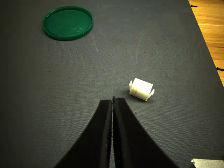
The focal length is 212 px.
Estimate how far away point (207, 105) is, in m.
0.25
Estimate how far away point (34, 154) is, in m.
0.22
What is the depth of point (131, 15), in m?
0.34
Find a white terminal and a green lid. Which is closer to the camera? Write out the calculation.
White terminal: pixel (141, 89), depth: about 23.5 cm
Green lid: pixel (67, 23), depth: about 32.7 cm
Depths: 23.5 < 32.7
Closer to the camera: white terminal
